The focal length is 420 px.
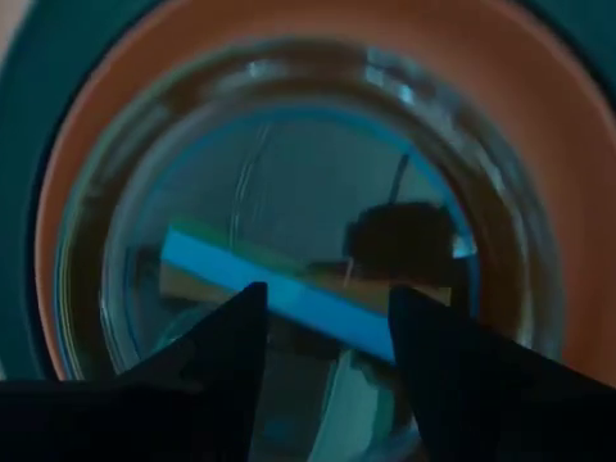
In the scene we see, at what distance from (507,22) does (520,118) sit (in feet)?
0.092

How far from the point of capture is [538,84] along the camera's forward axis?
12.3cm

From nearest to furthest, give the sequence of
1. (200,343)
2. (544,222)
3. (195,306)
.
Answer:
(200,343)
(544,222)
(195,306)

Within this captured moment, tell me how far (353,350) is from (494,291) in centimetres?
5.0

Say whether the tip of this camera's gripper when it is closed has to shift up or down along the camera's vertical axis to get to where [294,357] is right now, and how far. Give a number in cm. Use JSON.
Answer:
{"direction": "down", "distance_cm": 2.3}

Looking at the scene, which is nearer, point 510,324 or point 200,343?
point 200,343

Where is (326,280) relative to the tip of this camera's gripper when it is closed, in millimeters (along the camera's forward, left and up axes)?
(33, 1, 3)

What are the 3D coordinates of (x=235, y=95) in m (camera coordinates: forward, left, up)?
(0.150, 0.026, 0.049)

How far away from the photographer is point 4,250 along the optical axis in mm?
144

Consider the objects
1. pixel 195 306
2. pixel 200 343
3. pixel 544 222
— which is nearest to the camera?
pixel 200 343

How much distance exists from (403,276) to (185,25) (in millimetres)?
113

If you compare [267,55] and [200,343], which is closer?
[200,343]

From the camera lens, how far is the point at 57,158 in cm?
14.6

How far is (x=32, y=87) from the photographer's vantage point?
0.147 m

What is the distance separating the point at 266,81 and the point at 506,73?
78 millimetres

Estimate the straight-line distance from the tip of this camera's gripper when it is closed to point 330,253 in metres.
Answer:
0.037

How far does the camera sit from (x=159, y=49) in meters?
0.143

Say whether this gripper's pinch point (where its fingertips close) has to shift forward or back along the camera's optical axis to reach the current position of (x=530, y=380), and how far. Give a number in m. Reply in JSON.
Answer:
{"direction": "back", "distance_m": 0.049}

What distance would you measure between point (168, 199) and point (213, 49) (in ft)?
0.184

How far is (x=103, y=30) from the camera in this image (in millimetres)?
147

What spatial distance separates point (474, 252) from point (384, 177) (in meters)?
0.039

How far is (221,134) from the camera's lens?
15.4cm

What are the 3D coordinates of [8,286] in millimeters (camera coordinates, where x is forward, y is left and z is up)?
(144, 107, -20)

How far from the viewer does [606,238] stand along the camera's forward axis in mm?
119

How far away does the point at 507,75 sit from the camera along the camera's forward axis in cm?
12.7

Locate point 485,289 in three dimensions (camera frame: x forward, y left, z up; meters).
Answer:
(0.136, -0.058, -0.019)

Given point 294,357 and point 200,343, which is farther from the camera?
point 294,357
